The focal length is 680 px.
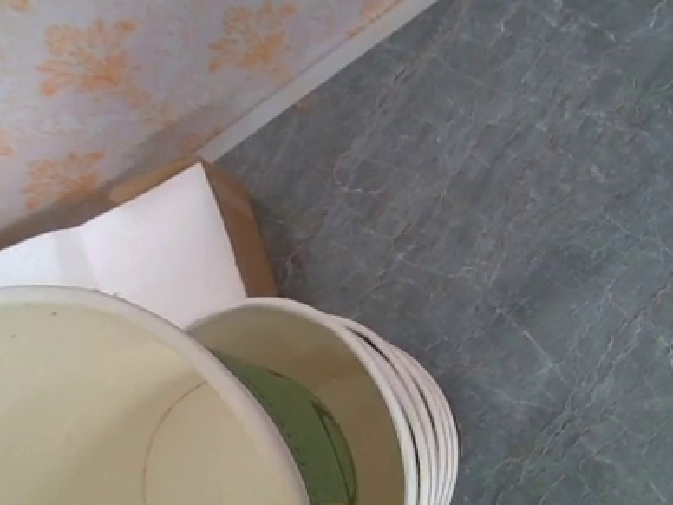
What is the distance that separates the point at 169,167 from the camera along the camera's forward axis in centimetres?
37.5

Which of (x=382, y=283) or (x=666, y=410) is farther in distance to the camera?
(x=382, y=283)

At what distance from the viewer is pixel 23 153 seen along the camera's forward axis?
1.241ft

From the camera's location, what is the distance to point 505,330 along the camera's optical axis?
13.73 inches

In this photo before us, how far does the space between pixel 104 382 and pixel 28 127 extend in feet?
0.922

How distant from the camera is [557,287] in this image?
347 millimetres

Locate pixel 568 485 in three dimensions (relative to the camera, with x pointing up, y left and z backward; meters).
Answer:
(-0.112, -0.111, -0.322)

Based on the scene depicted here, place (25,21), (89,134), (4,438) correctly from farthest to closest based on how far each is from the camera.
1. (89,134)
2. (25,21)
3. (4,438)

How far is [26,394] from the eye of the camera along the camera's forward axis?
12.0cm

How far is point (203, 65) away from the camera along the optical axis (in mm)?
394

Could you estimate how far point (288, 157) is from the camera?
0.412 m

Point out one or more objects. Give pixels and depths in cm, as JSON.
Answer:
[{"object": "open paper cup", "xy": [13, 483], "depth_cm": 12.7}]

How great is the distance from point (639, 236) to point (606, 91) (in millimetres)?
81

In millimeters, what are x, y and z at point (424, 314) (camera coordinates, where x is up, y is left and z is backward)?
(-34, -47, -363)

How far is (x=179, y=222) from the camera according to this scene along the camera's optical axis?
36.9cm

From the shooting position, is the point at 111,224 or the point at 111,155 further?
the point at 111,155

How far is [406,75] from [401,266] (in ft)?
0.375

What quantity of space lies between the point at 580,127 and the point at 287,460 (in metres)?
0.325
